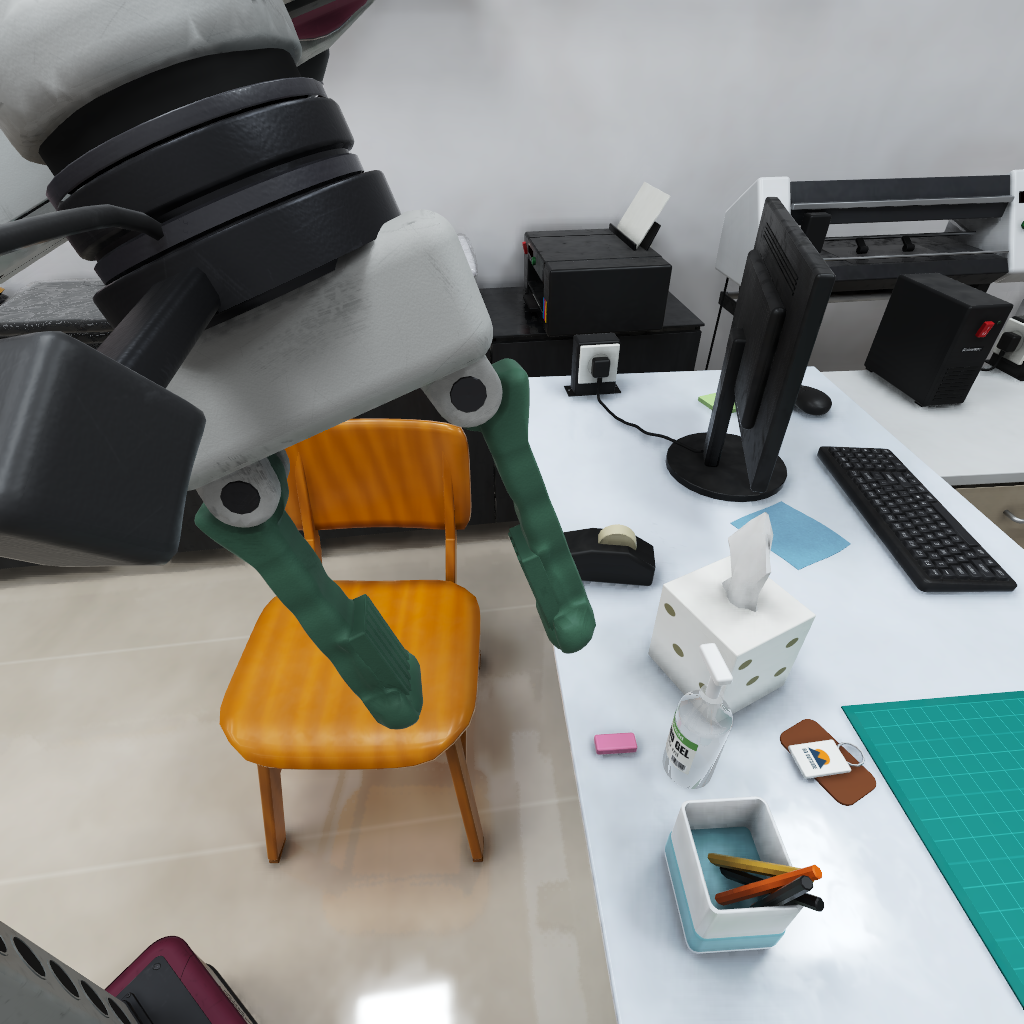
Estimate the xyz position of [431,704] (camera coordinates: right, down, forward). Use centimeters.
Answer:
(-14.3, 34.1, 104.5)

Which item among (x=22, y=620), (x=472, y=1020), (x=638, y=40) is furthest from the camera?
(x=22, y=620)

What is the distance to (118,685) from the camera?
5.235 feet

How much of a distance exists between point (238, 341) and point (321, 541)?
203.6cm

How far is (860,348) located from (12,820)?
291.6 centimetres

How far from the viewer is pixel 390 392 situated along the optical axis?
13.6cm

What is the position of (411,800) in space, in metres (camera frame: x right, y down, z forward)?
(-0.230, 0.660, 1.348)

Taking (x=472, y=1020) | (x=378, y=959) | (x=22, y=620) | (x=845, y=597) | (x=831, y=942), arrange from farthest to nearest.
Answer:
(x=22, y=620) > (x=378, y=959) > (x=472, y=1020) > (x=845, y=597) > (x=831, y=942)

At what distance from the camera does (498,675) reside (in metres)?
1.617

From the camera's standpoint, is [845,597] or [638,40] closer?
[845,597]

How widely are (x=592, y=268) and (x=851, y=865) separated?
132.6 cm

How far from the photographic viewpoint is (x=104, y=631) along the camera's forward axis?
174.4 cm

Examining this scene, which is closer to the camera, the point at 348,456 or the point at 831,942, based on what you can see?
the point at 831,942

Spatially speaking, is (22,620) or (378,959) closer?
(378,959)

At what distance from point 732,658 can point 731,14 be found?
1785 mm

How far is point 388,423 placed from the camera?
1.202m

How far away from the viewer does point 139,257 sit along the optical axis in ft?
0.362

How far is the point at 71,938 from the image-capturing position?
44.91 inches

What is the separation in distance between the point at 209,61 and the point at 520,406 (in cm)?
9.2

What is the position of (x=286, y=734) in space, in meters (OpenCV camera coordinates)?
(-0.387, 0.381, 1.010)

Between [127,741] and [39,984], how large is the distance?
97.4 cm

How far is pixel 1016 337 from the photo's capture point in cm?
137.8

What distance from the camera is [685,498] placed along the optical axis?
100.2cm
